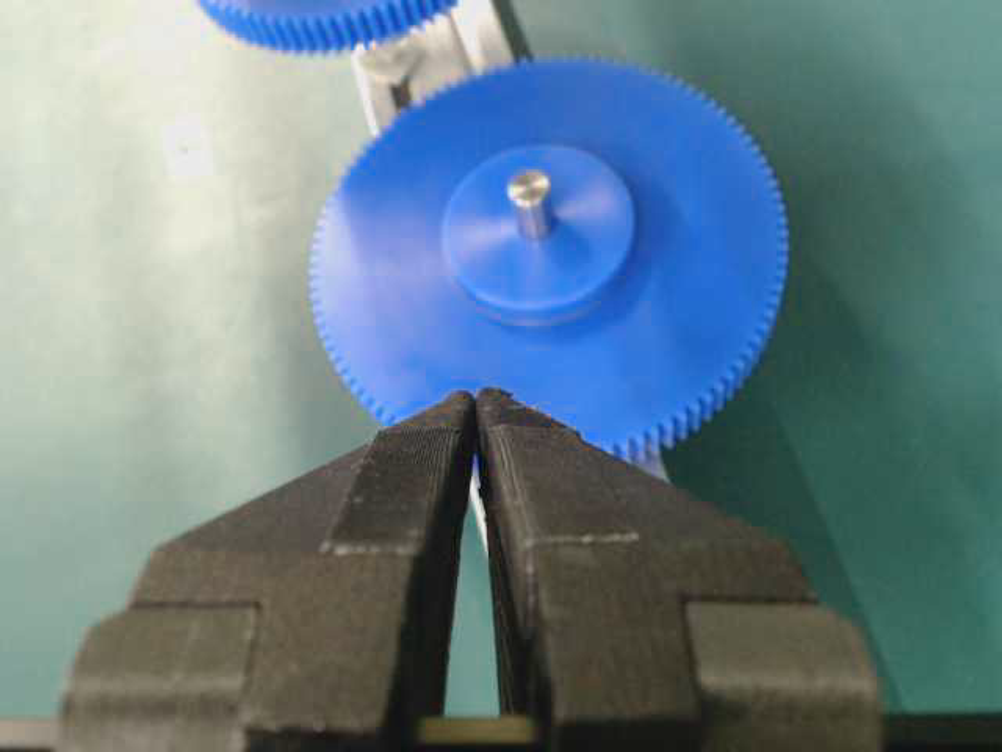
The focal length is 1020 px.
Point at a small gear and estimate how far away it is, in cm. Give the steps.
Location: (617, 306)
Edges: (321, 215), (783, 286)
Apparent span = √((783 − 321)² + (286 − 215)²) = 467 px
True span ≈ 14.6 cm
Distance from the camera = focal length × true span ÷ apparent span = 1020 × 14.6 ÷ 467 = 31.9 cm
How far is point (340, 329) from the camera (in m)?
0.310
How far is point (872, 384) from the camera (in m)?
0.333
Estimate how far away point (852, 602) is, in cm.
30.5
